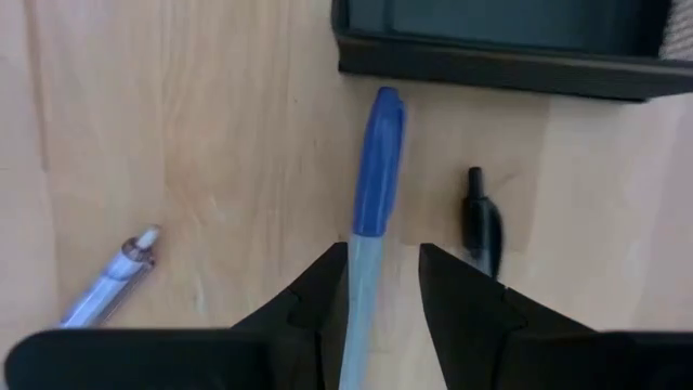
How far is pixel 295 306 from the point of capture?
6.5cm

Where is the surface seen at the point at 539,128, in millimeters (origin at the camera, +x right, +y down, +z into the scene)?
(71, -25, 129)

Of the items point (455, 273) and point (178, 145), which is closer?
point (455, 273)

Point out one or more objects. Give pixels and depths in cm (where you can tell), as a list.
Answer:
- thin black pen [482, 229]: 13.0 cm
- blue-capped pen [379, 163]

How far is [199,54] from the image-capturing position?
129mm

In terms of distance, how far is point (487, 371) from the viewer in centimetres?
6.3

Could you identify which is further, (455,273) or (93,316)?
(93,316)

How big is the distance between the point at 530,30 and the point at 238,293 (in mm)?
148

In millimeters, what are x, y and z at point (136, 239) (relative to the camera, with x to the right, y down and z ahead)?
(-84, 17, 138)

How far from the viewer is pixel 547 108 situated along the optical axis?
12.7 cm

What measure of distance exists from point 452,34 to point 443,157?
4.3cm

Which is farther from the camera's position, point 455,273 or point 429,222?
point 429,222

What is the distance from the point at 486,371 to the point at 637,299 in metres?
0.12

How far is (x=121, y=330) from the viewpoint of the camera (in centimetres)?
3.5

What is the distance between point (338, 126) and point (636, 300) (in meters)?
0.14

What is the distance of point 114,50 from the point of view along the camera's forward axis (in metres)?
0.13

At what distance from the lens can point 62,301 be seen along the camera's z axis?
148 millimetres

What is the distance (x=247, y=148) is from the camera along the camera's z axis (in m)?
0.13
